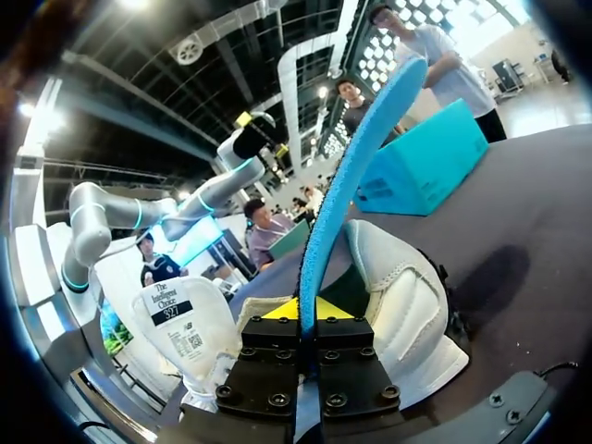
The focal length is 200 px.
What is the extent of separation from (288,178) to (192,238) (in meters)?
5.50

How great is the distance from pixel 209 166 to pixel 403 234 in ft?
23.15

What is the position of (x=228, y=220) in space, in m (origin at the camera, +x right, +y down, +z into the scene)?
(-2.454, -0.206, 5.627)

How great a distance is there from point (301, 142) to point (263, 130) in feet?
24.64

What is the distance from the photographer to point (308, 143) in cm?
732.0

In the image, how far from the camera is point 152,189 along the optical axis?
4741 millimetres

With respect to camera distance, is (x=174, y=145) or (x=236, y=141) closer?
(x=236, y=141)

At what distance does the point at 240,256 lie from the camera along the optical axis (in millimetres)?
4872

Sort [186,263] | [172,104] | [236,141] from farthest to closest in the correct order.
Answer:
1. [172,104]
2. [186,263]
3. [236,141]

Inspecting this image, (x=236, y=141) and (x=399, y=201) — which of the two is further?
(x=236, y=141)

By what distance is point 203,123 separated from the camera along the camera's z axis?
463.5cm

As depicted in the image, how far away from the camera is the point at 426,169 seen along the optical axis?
280 mm

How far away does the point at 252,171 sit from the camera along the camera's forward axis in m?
0.58

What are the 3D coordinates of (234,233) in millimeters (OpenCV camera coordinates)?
(-2153, 180, 5350)

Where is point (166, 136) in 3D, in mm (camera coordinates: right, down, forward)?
(-3925, -2497, 3847)

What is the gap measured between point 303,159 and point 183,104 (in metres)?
4.96

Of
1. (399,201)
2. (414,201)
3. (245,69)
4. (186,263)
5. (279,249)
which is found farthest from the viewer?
(245,69)

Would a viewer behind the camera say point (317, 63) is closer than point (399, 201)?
No

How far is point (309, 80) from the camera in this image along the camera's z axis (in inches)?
199.63

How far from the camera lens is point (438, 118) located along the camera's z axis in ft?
0.90

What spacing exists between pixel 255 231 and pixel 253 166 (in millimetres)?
1331

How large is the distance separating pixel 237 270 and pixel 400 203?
15.220 ft

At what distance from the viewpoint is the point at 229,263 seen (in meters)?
4.49
